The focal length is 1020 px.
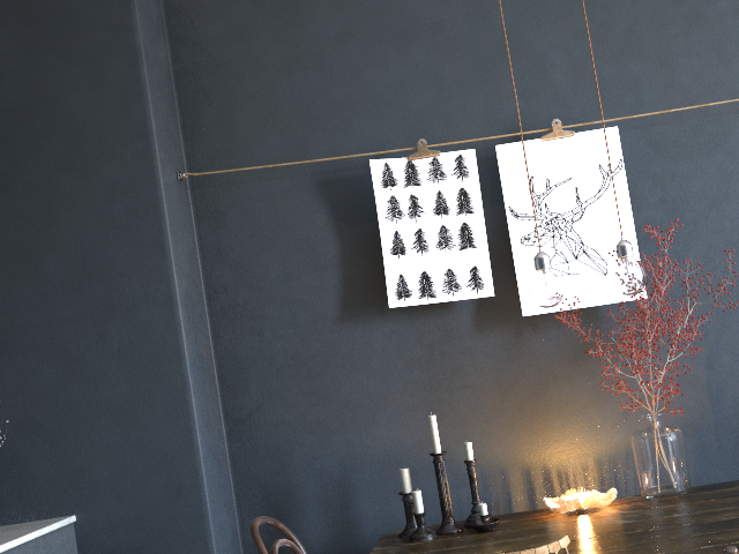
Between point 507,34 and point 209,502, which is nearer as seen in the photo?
point 209,502

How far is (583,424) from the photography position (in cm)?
378

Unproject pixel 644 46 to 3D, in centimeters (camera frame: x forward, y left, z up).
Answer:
(383, -104, 87)

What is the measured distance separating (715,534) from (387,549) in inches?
43.3

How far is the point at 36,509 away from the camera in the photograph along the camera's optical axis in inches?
147

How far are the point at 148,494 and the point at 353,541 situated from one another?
2.57ft

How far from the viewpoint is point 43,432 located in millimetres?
3755

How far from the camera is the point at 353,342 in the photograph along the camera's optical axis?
3918mm

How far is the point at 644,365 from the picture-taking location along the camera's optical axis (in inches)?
148

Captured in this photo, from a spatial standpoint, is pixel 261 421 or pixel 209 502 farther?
pixel 261 421

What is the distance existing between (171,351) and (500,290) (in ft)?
4.03

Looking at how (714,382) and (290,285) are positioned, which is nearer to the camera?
(714,382)

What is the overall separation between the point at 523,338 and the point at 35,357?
1.78m

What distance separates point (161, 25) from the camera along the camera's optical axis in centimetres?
405

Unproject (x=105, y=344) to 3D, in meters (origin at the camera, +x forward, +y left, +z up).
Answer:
(3.74, 0.94, -0.24)

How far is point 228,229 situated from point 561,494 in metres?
1.61

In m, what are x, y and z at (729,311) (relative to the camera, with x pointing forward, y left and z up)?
(3.73, -1.34, -0.13)

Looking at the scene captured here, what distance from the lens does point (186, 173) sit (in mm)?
3934

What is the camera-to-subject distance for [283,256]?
3.98 m

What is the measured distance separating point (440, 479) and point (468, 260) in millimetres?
817

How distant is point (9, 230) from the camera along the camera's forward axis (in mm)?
3817
